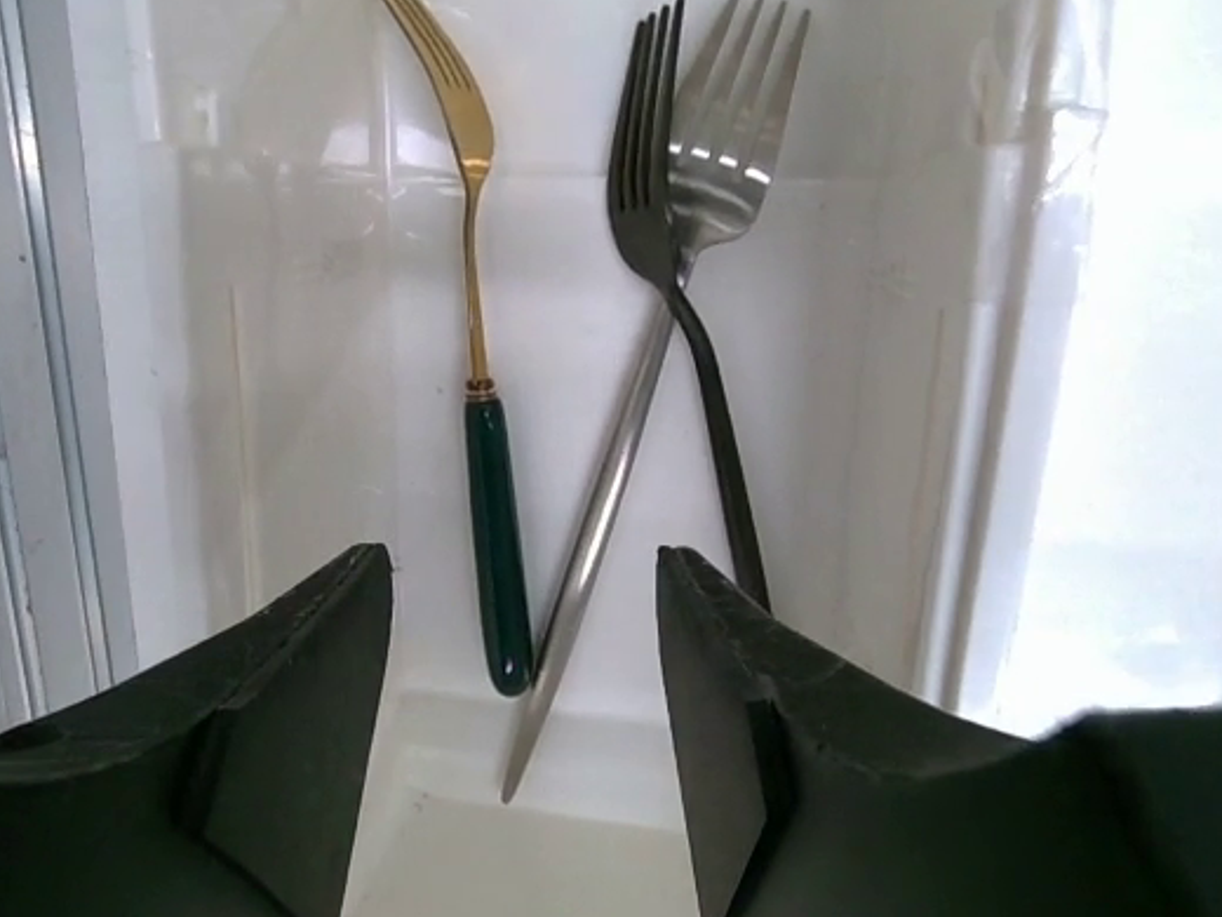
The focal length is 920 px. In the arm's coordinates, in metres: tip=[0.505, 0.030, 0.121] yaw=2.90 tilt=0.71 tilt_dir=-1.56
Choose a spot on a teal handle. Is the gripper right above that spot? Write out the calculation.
Teal handle: at (489, 464)
Going straight down, the gripper lands at: (605, 453)
Offset right in the picture ≈ -0.029 m
Offset up in the picture ≈ -0.002 m
Picture right, in the arm's axes = (cos(yaw), sin(yaw)) = (cos(2.90), sin(2.90)) = (-0.971, 0.239)
Picture up, in the arm's axes = (-sin(yaw), cos(yaw)) = (-0.239, -0.971)
Move = offset right × picture right + offset up × picture up = -0.029 × (-0.971, 0.239) + (-0.002) × (-0.239, -0.971) = (0.029, -0.005) m
Target = tip + move = (0.505, 0.030) + (0.029, -0.005) = (0.534, 0.025) m
Length of the move = √(0.029² + (-0.005)²) = 0.029 m
Lined up (within 0.02 m)? 0.029 ≥ 0.02, so no
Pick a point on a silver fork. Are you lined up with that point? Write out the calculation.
Silver fork: at (736, 97)
Going straight down, the gripper lands at: (605, 453)
Offset right in the picture ≈ 0.031 m
Offset up in the picture ≈ 0.086 m
Picture right, in the arm's axes = (cos(yaw), sin(yaw)) = (cos(2.90), sin(2.90)) = (-0.971, 0.239)
Picture up, in the arm's axes = (-sin(yaw), cos(yaw)) = (-0.239, -0.971)
Move = offset right × picture right + offset up × picture up = 0.031 × (-0.971, 0.239) + 0.086 × (-0.239, -0.971) = (-0.051, -0.076) m
Target = tip + move = (0.505, 0.030) + (-0.051, -0.076) = (0.454, -0.046) m
Length of the move = √((-0.051)² + (-0.076)²) = 0.092 m
Lined up (within 0.02 m)? 0.092 ≥ 0.02, so no
